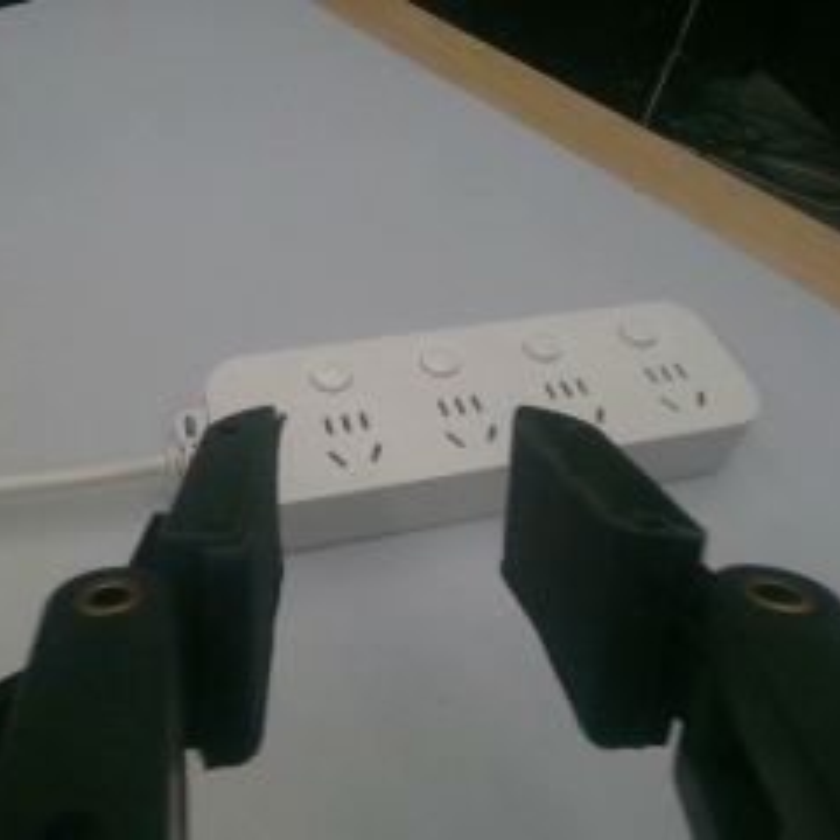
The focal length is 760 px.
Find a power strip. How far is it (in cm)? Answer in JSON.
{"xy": [397, 407], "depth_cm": 26.9}
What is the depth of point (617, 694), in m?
0.08
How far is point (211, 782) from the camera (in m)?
0.22
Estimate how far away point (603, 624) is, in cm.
7.6
